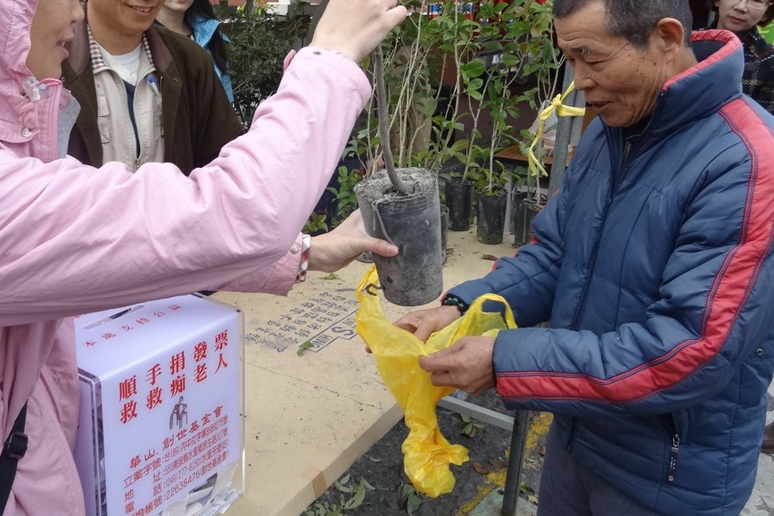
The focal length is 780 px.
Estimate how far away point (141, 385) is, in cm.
71.1
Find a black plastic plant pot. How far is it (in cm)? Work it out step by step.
Position in the image: (405, 234)
Edges: (399, 170), (417, 304)
Size in the image = √((417 − 399)² + (304 − 170)²) = 135 px
Actual size ≈ 16.1 cm
Depth = focal length × actual size / size in the image = 780 × 16.1 / 135 = 93.0 cm
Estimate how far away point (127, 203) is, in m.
0.533
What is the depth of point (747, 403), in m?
0.797
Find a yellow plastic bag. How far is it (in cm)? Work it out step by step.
Position in the image: (419, 382)
Edges: (374, 267), (436, 496)
Size in the image = √((436 − 374)² + (496 − 267)²) = 237 px
Actual size ≈ 27.6 cm
Depth = focal length × actual size / size in the image = 780 × 27.6 / 237 = 90.8 cm
